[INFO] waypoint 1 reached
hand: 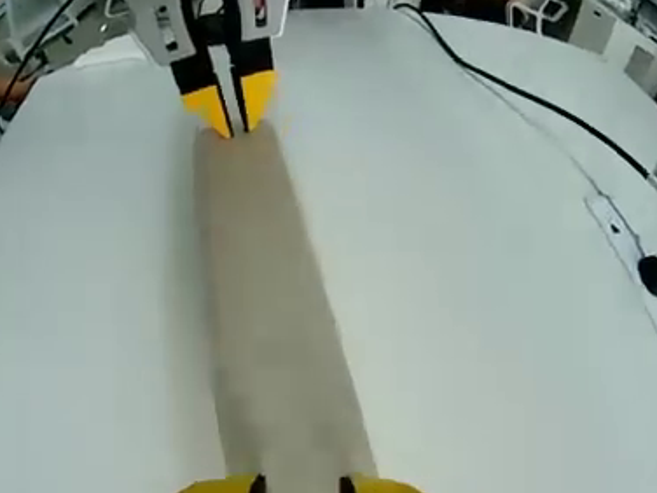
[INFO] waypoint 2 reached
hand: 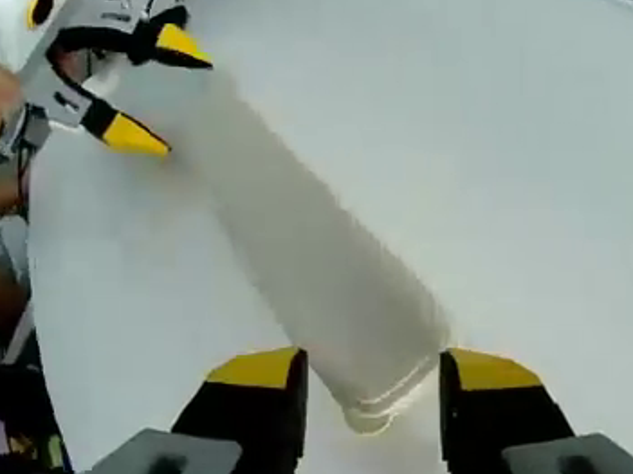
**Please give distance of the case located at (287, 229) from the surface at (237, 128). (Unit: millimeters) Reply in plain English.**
The Euclidean distance from the case located at (287, 229) to the surface at (237, 128) measures 104 mm.

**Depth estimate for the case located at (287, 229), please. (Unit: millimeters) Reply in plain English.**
Along the camera's viewing axis, the case located at (287, 229) is 217 mm out.

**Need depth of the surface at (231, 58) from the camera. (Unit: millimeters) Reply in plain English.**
The camera is separated from the surface at (231, 58) by 324 mm.

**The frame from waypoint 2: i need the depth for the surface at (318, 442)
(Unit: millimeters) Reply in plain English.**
From the lens, the surface at (318, 442) is about 163 mm away.

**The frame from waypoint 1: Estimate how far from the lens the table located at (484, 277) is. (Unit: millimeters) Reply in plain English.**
Measured from the camera, the table located at (484, 277) is 210 mm away.

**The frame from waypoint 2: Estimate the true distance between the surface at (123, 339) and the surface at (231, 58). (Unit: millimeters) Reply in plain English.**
The distance of the surface at (123, 339) from the surface at (231, 58) is about 260 mm.

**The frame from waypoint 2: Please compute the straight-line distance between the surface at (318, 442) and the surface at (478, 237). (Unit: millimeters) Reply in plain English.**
The distance of the surface at (318, 442) from the surface at (478, 237) is about 125 mm.

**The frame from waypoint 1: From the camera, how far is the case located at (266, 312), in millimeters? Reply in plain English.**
The case located at (266, 312) lies at roughly 149 mm from the camera.

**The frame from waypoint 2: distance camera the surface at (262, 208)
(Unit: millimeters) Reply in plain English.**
The surface at (262, 208) lies at roughly 231 mm from the camera.

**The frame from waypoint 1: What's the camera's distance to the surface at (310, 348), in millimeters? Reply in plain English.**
The range from the camera to the surface at (310, 348) is 138 mm.

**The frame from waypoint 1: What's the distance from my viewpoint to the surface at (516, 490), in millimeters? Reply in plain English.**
From where the picture was taken, the surface at (516, 490) is about 136 mm away.

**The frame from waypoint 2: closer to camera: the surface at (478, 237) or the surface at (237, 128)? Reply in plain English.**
Measured from the camera, the closer of the surface at (478, 237) and the surface at (237, 128) is the surface at (478, 237).

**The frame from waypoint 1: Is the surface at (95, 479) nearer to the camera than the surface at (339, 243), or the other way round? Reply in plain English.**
Looking at the surface at (339, 243) and the surface at (95, 479), the camera sits closer to the surface at (95, 479).

